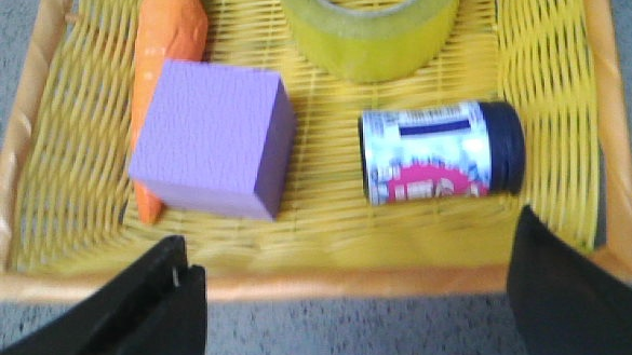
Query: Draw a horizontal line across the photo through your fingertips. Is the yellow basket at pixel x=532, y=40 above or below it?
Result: above
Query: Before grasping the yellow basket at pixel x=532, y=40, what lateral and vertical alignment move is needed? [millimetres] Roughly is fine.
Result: 103 millimeters to the right, 9 millimeters up
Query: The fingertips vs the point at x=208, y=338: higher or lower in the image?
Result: higher
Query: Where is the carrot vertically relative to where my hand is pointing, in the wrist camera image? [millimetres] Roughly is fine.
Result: 17 millimeters up
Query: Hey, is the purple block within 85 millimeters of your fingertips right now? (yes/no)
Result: no
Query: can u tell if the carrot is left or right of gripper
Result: left
